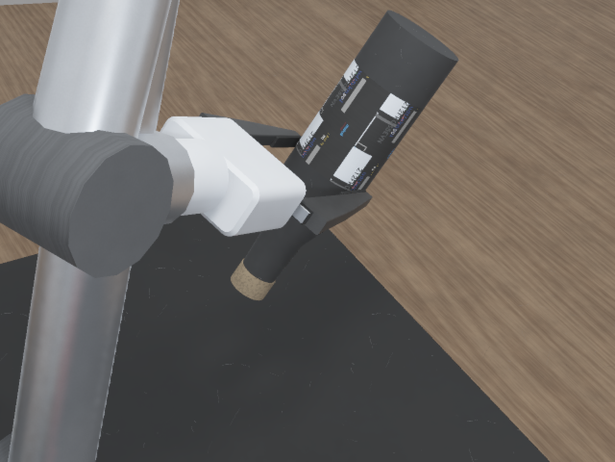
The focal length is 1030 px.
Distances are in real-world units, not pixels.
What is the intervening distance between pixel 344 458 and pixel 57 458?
31.6 cm

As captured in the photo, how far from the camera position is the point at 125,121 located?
0.476 metres

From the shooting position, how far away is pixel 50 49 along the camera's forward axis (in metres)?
0.475

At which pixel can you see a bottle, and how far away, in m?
(354, 134), 0.711 m

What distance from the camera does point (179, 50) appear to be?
9.438 feet

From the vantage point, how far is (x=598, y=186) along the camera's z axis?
2395 millimetres

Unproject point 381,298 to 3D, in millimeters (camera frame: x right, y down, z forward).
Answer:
(72, 66, 1015)

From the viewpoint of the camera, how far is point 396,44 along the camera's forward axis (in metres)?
0.690

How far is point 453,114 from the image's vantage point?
264.5 centimetres

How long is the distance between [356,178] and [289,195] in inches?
4.87

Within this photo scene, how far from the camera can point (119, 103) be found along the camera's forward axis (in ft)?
1.547

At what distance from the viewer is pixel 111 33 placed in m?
0.466

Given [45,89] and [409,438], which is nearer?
[45,89]

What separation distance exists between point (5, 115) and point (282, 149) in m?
2.001

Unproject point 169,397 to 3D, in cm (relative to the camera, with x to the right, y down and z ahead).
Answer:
(-11.9, 14.4, 89.5)

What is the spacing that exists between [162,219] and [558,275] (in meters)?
1.722

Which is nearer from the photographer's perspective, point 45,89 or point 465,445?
point 45,89
